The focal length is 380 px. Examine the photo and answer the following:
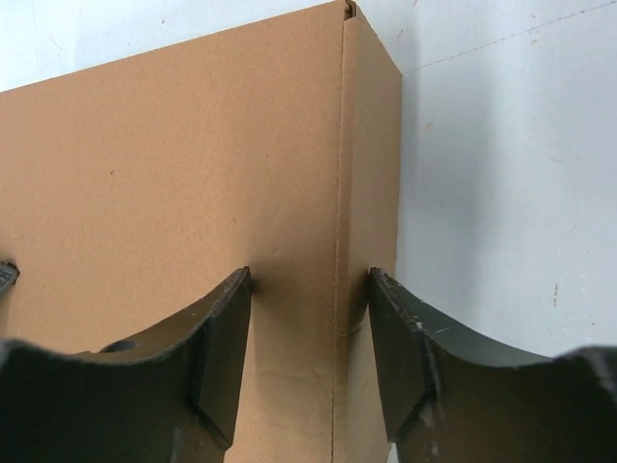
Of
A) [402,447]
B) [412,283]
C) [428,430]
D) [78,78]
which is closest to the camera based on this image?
[428,430]

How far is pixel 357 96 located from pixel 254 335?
0.10m

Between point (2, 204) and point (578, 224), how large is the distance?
1.057 feet

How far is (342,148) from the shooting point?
129 mm

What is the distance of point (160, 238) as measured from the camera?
173 mm

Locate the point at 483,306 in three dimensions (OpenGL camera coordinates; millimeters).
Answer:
(74, -31, -164)

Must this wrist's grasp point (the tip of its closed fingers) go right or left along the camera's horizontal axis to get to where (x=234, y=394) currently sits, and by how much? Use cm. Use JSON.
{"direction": "left", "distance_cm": 2.2}

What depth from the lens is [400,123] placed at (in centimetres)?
17.7

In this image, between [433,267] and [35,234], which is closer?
[433,267]

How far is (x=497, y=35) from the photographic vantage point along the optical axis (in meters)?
0.16

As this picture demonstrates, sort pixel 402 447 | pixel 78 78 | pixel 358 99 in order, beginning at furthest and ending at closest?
pixel 78 78
pixel 358 99
pixel 402 447

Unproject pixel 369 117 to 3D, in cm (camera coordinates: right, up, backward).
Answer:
(2.1, 4.4, -14.1)

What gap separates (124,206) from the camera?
0.18m

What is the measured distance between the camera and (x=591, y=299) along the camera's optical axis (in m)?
0.14

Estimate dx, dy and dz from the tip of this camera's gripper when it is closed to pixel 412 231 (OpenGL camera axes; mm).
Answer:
(48, 18, -29)

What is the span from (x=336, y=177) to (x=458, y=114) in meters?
0.08

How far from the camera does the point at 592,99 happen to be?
0.14 metres

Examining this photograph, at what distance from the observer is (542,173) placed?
0.500 ft

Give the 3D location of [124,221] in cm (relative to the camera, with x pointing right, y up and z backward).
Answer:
(-9.3, 0.6, -18.5)

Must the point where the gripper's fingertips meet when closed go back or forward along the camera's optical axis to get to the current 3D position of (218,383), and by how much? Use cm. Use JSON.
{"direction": "back", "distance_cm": 5.7}

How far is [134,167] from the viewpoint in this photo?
181 millimetres

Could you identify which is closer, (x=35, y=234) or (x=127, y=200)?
(x=127, y=200)

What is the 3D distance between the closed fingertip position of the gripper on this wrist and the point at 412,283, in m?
0.06

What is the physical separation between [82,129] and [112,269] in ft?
0.26

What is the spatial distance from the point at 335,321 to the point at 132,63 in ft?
0.52

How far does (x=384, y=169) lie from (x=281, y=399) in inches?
3.93

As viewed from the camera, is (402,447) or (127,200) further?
(127,200)
